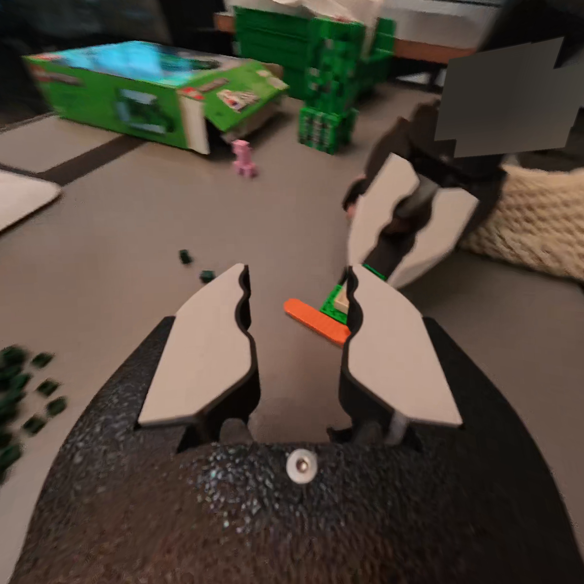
The estimated depth of the spot at pixel 193,81 from the camera is 0.346 metres.
The spot at pixel 309,371 appears at a camera distance of 0.183 metres.
The spot at pixel 307,11 appears at a camera distance of 0.441 metres.
The camera's distance to the spot at pixel 416,80 comes out to 0.708 metres.
As for the spot at pixel 0,251 and the spot at pixel 124,344, the farther away is the spot at pixel 0,251.
